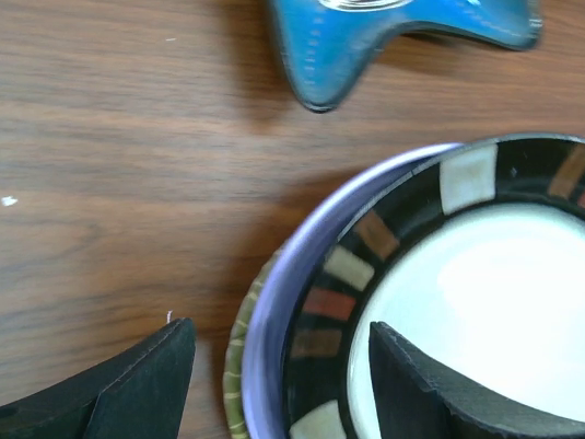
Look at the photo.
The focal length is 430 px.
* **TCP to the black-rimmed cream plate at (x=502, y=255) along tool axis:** 6.0 centimeters
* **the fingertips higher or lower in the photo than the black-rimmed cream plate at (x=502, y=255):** lower
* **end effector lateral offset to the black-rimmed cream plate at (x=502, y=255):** 10.6 centimeters right
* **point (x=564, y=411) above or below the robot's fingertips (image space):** below
